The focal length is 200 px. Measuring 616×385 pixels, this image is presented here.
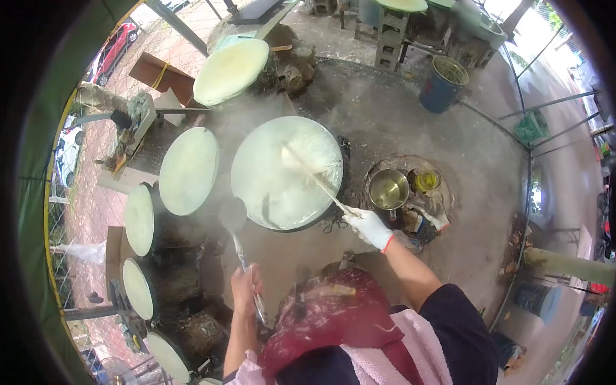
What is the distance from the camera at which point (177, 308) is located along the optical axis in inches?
35.78

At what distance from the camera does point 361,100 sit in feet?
4.762

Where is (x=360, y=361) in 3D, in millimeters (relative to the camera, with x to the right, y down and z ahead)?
(58, 195, 163)

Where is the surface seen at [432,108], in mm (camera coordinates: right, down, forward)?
(1025, -729, 1331)

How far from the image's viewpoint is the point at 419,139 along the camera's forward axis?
4.350ft

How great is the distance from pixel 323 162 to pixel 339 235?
80.9 centimetres

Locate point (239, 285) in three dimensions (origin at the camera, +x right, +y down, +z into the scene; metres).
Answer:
(-0.154, 0.200, 0.384)

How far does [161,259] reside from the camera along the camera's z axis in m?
0.900

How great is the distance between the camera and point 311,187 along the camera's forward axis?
614mm

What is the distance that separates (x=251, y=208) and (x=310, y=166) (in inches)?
9.34

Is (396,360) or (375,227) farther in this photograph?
(375,227)

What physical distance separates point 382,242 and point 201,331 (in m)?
1.240

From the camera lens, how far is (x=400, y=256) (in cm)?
41.0

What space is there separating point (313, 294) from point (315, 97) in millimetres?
1458

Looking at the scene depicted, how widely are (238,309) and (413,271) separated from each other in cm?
39.3

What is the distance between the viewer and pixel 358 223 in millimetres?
497

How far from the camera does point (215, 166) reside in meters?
0.694

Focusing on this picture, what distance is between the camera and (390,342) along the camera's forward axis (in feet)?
0.609

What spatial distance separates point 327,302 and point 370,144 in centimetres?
119.9
